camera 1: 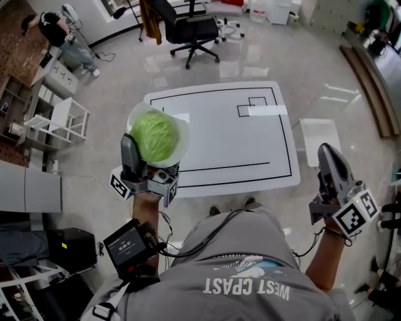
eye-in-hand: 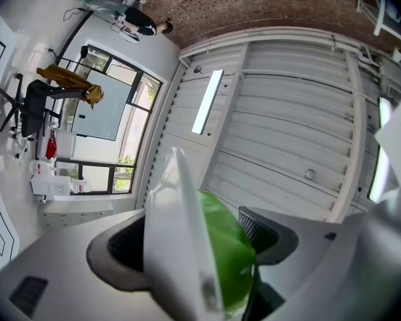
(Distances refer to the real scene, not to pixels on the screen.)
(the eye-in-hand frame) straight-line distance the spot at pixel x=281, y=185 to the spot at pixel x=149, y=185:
3.12 m
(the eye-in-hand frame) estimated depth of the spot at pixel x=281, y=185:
1.26 m
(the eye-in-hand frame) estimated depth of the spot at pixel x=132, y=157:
2.80 m
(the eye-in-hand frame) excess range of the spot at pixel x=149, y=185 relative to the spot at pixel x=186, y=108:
0.64 m
